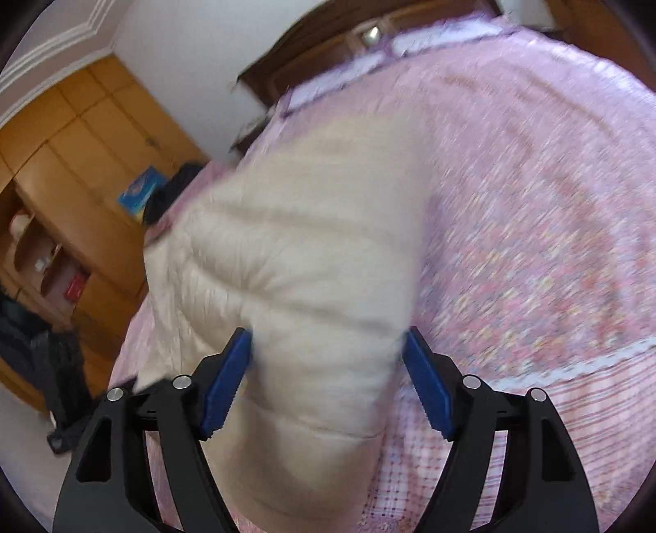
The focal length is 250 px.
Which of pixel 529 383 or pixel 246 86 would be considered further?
pixel 246 86

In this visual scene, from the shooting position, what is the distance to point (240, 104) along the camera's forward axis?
1786 millimetres

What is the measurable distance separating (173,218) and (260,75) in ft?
4.259

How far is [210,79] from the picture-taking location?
159.1 centimetres

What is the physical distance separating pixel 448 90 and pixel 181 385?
0.661m

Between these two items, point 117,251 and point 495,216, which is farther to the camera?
point 117,251

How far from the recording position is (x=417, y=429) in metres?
0.131

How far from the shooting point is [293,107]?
4.062 ft

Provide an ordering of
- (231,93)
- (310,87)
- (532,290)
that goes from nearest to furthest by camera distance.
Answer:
1. (532,290)
2. (310,87)
3. (231,93)

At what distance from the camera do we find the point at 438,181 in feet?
0.876

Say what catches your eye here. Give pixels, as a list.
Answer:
- jacket [295, 262]
- wooden wardrobe [74, 163]

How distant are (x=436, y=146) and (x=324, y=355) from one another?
0.340 m

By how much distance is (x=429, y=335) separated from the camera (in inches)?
6.63

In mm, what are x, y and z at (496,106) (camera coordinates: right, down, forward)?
(295, -278, 295)

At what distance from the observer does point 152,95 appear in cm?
166.9

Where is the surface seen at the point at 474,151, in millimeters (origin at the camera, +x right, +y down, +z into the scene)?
(194, -153, 264)

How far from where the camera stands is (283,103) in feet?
4.750

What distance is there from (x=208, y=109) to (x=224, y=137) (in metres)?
0.345
